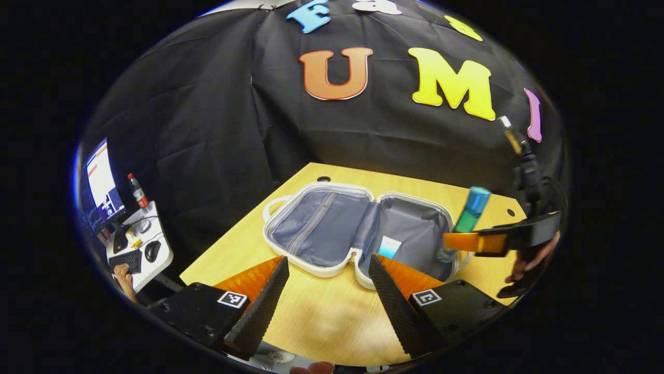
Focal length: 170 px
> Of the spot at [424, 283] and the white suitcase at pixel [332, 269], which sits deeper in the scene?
the white suitcase at pixel [332, 269]
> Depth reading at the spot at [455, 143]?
46 cm
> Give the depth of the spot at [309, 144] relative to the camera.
71 cm
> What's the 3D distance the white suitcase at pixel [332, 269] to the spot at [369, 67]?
70 cm
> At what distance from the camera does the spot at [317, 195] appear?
45 cm
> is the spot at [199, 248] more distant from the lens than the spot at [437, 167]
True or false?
true
